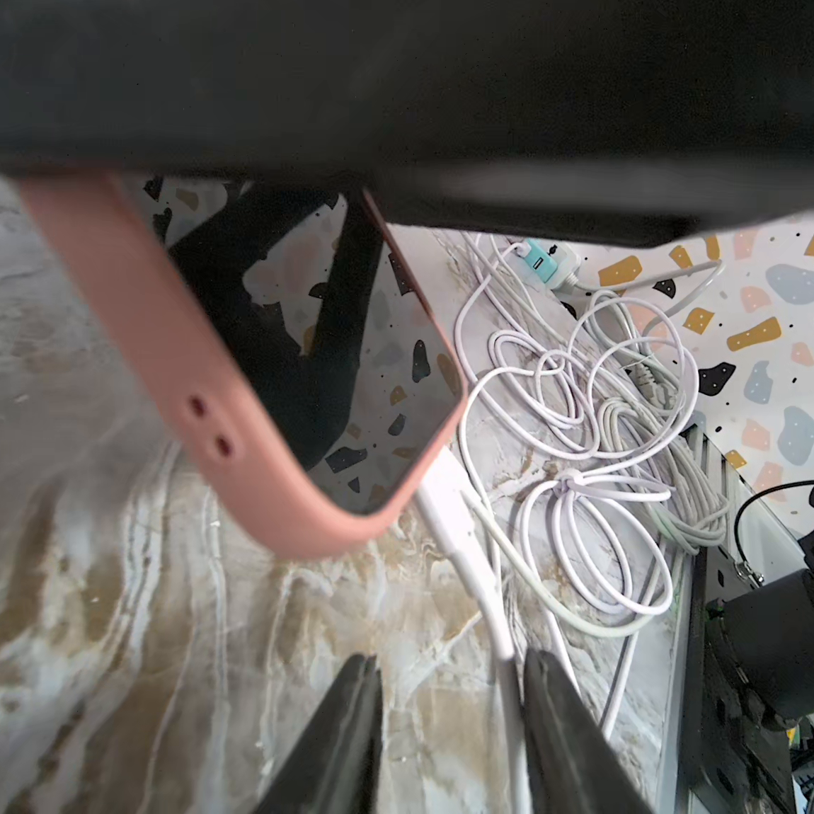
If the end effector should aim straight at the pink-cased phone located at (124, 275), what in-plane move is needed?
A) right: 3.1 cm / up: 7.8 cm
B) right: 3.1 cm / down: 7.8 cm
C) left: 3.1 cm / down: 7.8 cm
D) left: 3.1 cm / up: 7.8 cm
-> D)
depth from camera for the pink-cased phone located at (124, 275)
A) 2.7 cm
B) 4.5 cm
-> B)
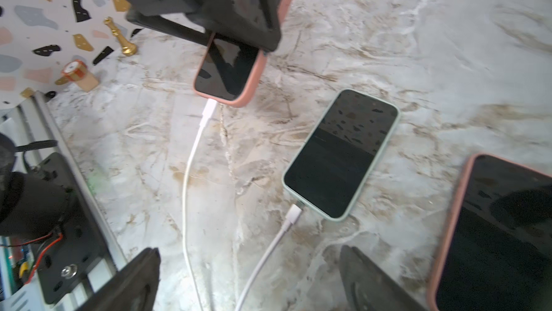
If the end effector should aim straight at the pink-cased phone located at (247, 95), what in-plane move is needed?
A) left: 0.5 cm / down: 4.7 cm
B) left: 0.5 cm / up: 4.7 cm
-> B)
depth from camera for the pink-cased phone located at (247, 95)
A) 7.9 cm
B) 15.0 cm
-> B)
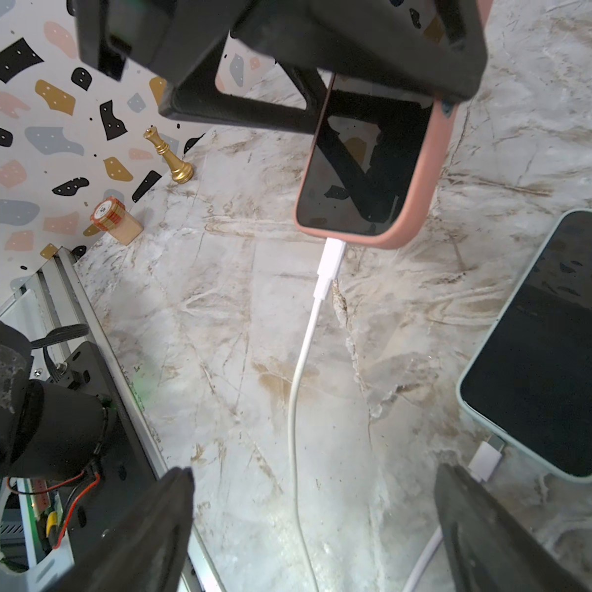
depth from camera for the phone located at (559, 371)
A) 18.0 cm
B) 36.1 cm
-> A)
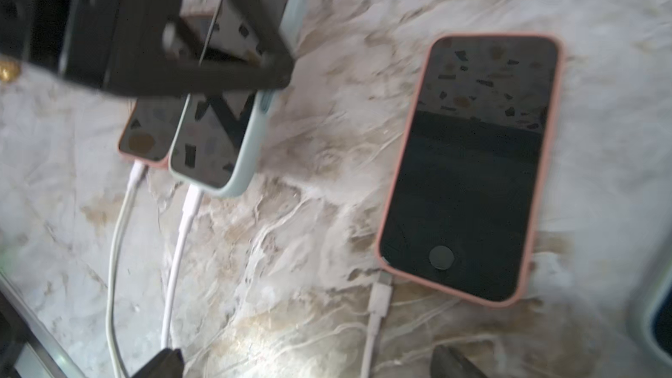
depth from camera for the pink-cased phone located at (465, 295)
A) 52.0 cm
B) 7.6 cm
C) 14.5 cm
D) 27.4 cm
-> C)
